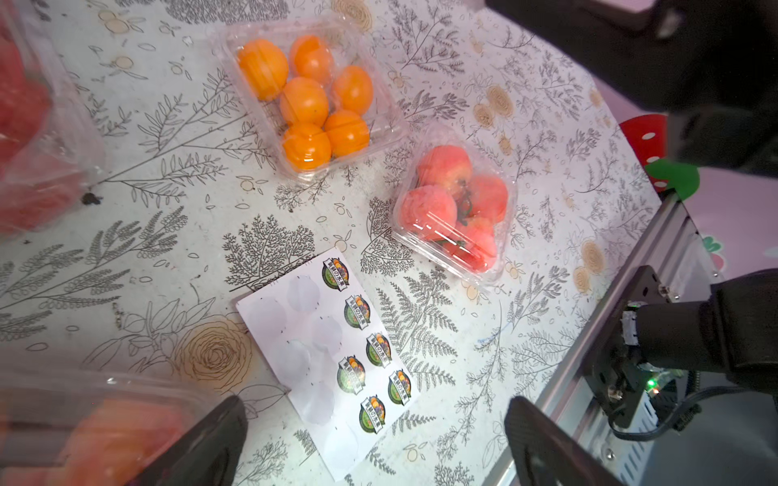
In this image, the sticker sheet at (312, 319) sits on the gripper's left.
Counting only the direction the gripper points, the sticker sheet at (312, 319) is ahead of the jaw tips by 7.5 centimetres.
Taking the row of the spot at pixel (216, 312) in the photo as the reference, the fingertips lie below it.
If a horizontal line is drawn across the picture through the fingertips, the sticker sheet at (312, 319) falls above it.
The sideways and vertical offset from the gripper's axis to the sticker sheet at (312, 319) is 4.3 centimetres to the left and 2.7 centimetres down.
